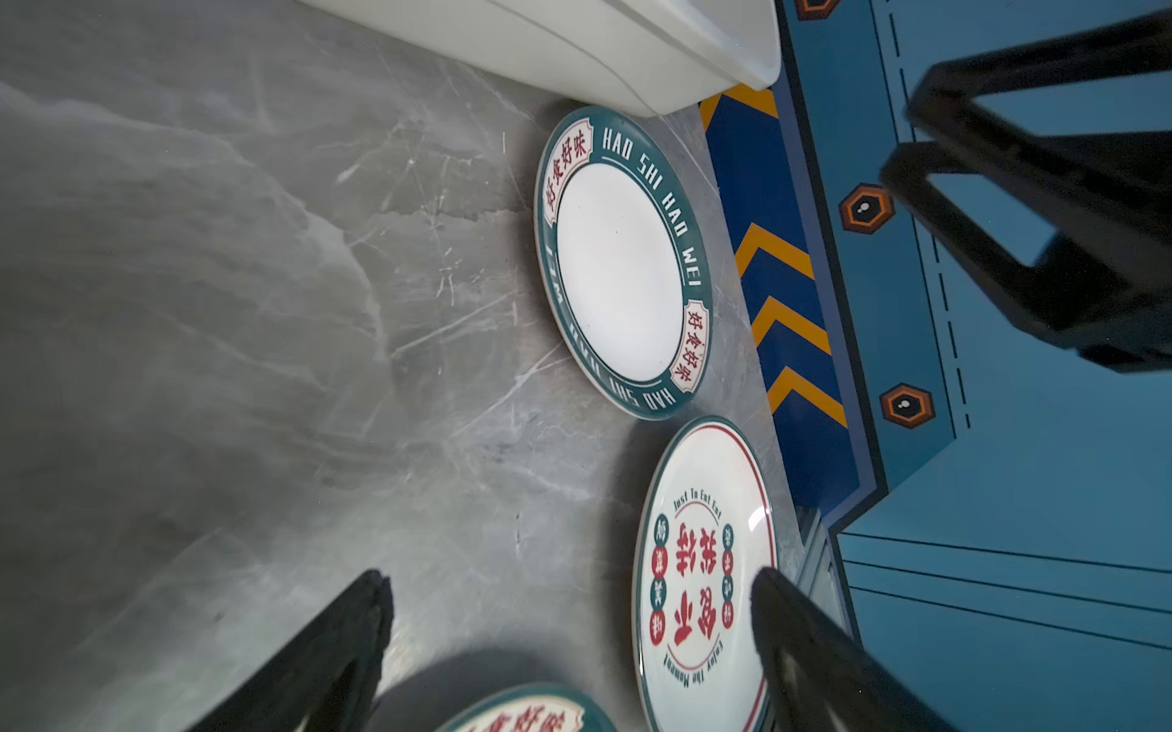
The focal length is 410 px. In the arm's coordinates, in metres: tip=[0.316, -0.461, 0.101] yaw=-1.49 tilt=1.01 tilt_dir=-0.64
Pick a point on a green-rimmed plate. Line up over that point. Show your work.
Green-rimmed plate: at (535, 707)
Where the gripper would land: (400, 547)
Gap right in the image ≈ 0.052 m
Gap up in the image ≈ -0.061 m
Image right, in the arm's axes = (cos(yaw), sin(yaw)) = (cos(-1.49), sin(-1.49)) = (0.081, -0.997)
Image up, in the arm's axes = (-sin(yaw), cos(yaw)) = (0.997, 0.081)
Move = gap right · image right + gap up · image up = 0.052 · (0.081, -0.997) + (-0.061) · (0.997, 0.081) = (-0.057, -0.057) m
New position = tip + move = (0.316, -0.461) + (-0.057, -0.057) = (0.259, -0.518) m
Distance to move = √((-0.057)² + (-0.057)²) = 0.081 m
Lined up already (within 0.02 m)? 0.081 ≥ 0.02, so no
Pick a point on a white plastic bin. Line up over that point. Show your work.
White plastic bin: at (644, 57)
Where the gripper would land: (400, 547)
Gap right in the image ≈ 0.071 m
Gap up in the image ≈ 0.207 m
Image right, in the arm's axes = (cos(yaw), sin(yaw)) = (cos(-1.49), sin(-1.49)) = (0.081, -0.997)
Image up, in the arm's axes = (-sin(yaw), cos(yaw)) = (0.997, 0.081)
Move = gap right · image right + gap up · image up = 0.071 · (0.081, -0.997) + 0.207 · (0.997, 0.081) = (0.212, -0.054) m
New position = tip + move = (0.316, -0.461) + (0.212, -0.054) = (0.528, -0.515) m
Distance to move = √(0.212² + (-0.054)²) = 0.219 m
Lined up already (within 0.02 m)? 0.219 ≥ 0.02, so no
